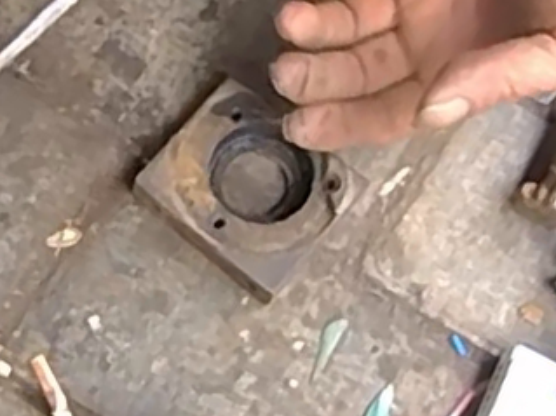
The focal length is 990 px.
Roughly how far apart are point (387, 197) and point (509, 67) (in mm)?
114

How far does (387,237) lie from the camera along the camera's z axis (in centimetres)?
46.8

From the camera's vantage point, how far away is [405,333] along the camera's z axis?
456 mm

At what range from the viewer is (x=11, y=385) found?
42.2 centimetres

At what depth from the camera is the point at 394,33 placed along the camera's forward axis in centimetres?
43.2

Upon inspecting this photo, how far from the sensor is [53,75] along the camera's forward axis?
46.6 cm

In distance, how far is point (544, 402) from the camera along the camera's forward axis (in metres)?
0.445

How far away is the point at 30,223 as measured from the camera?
445 millimetres

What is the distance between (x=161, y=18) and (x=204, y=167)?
8.9 centimetres

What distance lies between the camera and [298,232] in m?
0.437

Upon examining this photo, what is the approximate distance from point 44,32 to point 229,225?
5.33 inches

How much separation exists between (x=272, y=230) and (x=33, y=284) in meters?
0.111

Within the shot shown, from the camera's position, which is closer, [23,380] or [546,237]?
[23,380]

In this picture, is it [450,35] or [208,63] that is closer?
[450,35]

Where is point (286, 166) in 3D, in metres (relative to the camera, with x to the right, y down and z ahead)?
(0.003, -0.019, 0.465)

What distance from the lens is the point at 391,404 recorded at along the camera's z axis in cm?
44.3

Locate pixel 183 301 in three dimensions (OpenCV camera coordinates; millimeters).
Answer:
(-42, 42, 442)

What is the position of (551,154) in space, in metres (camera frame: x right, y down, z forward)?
(0.125, -0.024, 0.486)

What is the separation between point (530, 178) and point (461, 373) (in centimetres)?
9.9

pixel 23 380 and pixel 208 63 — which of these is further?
pixel 208 63

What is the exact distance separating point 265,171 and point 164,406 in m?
0.119
